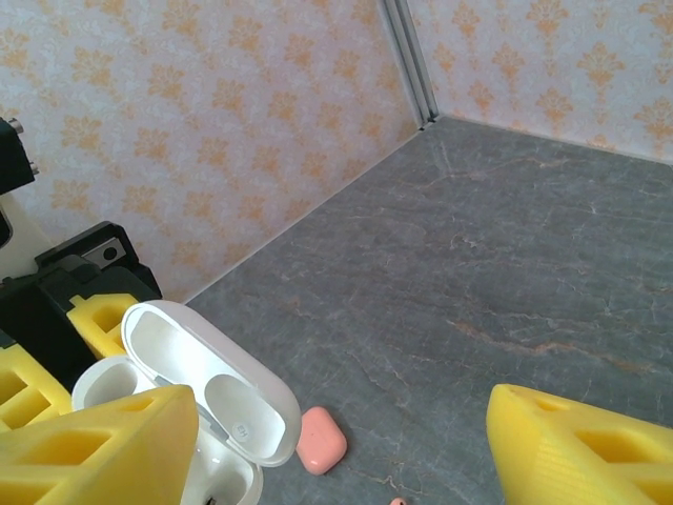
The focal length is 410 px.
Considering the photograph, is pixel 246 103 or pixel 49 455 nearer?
pixel 49 455

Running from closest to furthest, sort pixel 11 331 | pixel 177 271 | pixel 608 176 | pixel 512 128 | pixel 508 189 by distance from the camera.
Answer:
pixel 11 331 < pixel 608 176 < pixel 508 189 < pixel 512 128 < pixel 177 271

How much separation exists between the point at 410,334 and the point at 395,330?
0.019 metres

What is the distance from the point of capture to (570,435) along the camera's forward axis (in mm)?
67

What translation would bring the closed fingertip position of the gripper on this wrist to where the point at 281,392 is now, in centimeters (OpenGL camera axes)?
(-1.6, -0.3, -1.5)

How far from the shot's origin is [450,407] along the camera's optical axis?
372 millimetres

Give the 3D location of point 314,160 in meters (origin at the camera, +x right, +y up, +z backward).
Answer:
(-0.049, 0.169, -0.784)

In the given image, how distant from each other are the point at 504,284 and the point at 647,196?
0.189 metres

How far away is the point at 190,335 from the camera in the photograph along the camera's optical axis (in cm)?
11.1

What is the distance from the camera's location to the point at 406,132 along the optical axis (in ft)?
2.809

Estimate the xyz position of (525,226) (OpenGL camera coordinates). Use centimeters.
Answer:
(22.2, 2.7, -49.2)

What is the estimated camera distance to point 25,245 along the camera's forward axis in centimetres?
15.8

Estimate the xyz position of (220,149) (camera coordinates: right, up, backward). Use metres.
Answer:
(-0.204, 0.168, -0.695)

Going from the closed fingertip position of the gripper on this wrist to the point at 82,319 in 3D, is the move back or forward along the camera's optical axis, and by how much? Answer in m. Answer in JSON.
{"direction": "forward", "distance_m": 0.047}

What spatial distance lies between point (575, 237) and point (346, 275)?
280 millimetres

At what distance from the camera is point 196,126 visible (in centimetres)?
66.2

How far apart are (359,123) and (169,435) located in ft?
2.535

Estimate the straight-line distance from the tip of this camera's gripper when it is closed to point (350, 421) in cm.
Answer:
33.7

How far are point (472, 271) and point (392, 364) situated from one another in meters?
0.144

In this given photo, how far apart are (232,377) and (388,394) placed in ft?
1.067

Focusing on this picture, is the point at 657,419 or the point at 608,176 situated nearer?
the point at 657,419

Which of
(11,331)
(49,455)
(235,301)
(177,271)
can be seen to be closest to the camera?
(49,455)

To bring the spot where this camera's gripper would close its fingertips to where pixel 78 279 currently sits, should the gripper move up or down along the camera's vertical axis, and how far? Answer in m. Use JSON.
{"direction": "up", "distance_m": 0.024}

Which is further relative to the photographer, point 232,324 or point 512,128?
point 512,128

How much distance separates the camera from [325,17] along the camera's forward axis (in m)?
0.689

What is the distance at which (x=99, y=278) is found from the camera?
153 mm

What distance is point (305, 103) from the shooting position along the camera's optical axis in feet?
2.404
